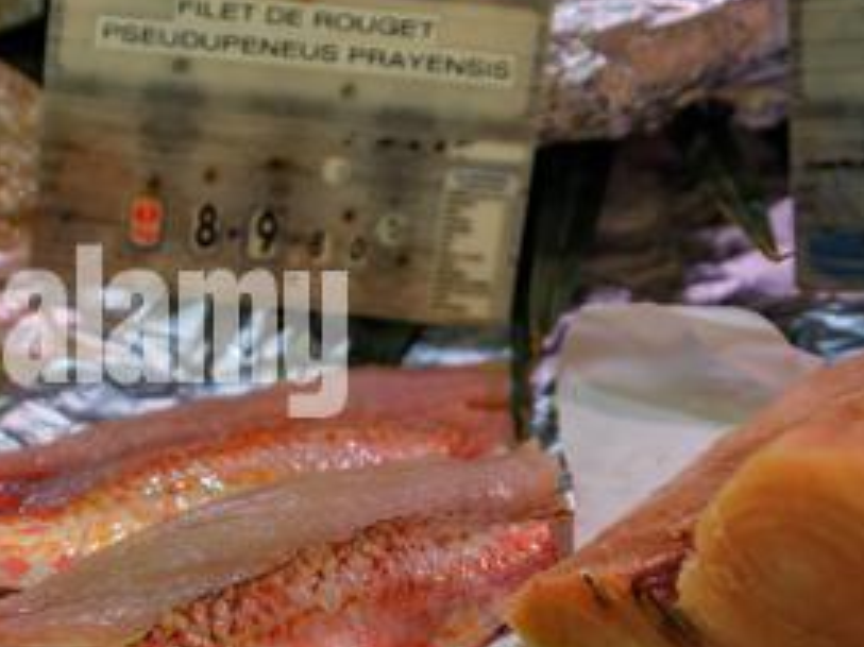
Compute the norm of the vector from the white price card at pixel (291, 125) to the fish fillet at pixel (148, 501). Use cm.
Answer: 9.5 cm
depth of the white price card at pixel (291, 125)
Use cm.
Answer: 63.6 cm
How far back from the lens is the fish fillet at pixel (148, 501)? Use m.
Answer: 0.612 m
